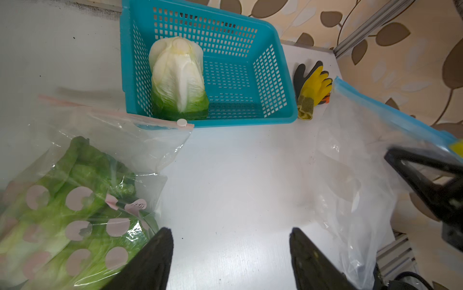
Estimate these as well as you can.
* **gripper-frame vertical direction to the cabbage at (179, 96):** Up
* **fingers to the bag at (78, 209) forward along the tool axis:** 0.08 metres
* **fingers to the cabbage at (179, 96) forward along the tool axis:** 0.21 metres
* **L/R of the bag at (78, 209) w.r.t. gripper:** Left
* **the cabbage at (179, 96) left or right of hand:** Left
